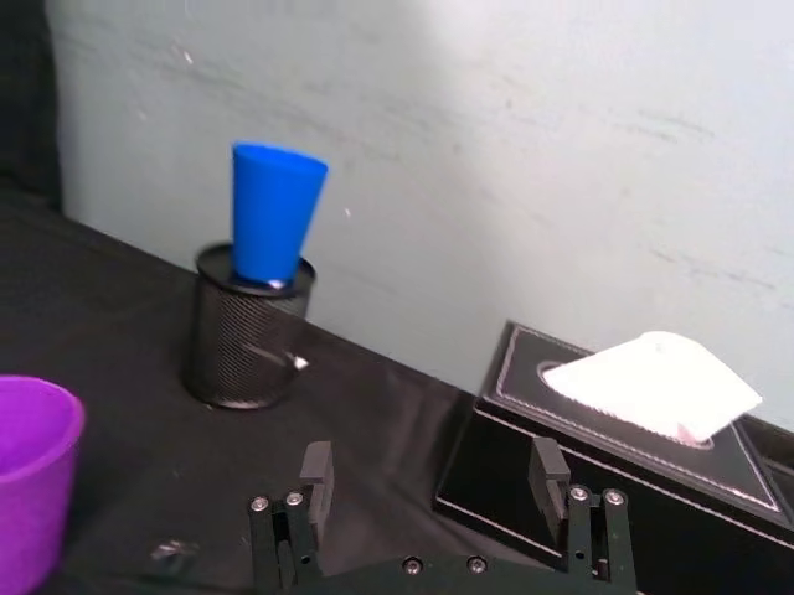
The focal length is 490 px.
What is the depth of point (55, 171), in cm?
81.0
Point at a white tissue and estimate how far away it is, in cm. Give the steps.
Position in the image: (660, 381)
Opposite edges: (638, 424), (673, 334)
Size in the image = √((673 − 638)² + (424 − 334)²) = 97 px
Actual size ≈ 6.0 cm
Distance from the camera = focal length × actual size ÷ size in the image = 490 × 6.0 ÷ 97 = 30.3 cm
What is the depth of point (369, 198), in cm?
71.8
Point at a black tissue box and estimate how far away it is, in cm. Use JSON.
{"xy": [710, 517], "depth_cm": 25.6}
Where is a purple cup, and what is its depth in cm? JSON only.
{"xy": [42, 418], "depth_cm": 21.8}
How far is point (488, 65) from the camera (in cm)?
60.6
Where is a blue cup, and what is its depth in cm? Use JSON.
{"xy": [277, 182], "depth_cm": 29.5}
